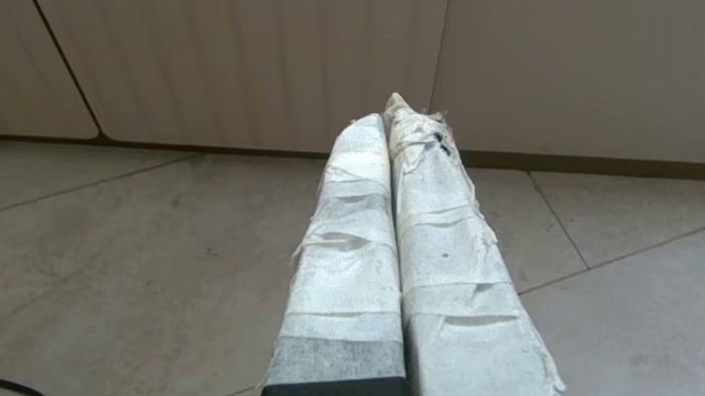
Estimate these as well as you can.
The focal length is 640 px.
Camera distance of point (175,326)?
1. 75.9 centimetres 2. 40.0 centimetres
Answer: 1
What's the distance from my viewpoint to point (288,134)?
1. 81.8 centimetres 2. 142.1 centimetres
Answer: 1
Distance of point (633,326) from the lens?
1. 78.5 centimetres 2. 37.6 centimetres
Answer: 1
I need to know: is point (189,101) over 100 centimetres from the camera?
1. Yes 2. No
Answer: 2
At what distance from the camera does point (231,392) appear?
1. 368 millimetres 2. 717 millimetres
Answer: 2
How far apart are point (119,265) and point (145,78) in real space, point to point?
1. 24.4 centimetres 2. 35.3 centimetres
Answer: 1
